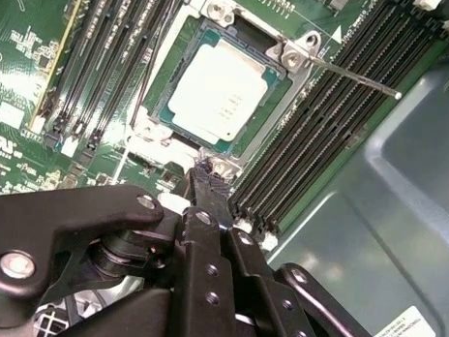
### Figure out whether the cpu or the thin lever is nearer the camera. Answer in a sentence.
Comparing the thin lever and the cpu, the smaller distance from the camera belongs to the thin lever.

### I'd like to know the width of the cpu. [mm] Answer in a sentence.
A gripper closing on the cpu needs an opening of about 43 millimetres.

